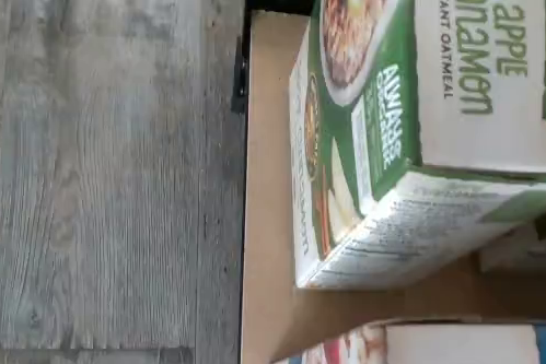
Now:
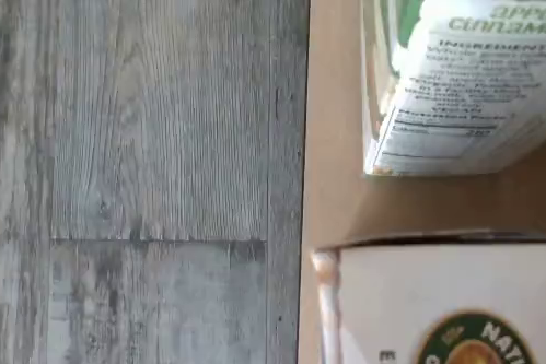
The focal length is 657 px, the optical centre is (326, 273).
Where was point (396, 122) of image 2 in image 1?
[346, 249]
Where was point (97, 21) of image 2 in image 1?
[37, 149]
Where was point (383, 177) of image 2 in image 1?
[311, 290]
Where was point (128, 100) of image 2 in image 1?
[64, 219]
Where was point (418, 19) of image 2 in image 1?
[393, 186]
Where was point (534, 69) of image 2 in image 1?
[459, 218]
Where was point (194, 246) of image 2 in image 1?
[124, 353]
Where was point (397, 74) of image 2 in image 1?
[363, 217]
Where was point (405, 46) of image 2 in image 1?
[377, 200]
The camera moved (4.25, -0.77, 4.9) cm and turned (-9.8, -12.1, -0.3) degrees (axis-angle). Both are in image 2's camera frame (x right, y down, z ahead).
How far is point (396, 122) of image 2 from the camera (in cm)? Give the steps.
In image 1: (346, 249)
Lens distortion: small
Corrected for the turn = (346, 249) rotated by (9.8, 12.1, 0.3) degrees = (491, 132)
Parallax in x = 491 - 396 = 95 px
Pixels from centre = 491 - 326 = 165 px
Depth = (focal length × move right - pixels from centre × move ahead) / parallax = (657 × 4.25 - 165 × 4.9) / 95 = (2792.25 - 808.5) / 95 = 1983.75 / 95 = 20.9 cm
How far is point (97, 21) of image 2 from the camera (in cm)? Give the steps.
In image 1: (37, 149)
Lens distortion: small
Corrected for the turn = (37, 149) rotated by (9.8, 12.1, 0.3) degrees = (182, 39)
Parallax in x = 182 - 97 = 85 px
Pixels from centre = 182 - 326 = -144 px
Depth = (focal length × move right - pixels from centre × move ahead) / parallax = (657 × 4.25 - (-144) × 4.9) / 85 = (2792.25 - (-705.6)) / 85 = 3497.85 / 85 = 41.2 cm
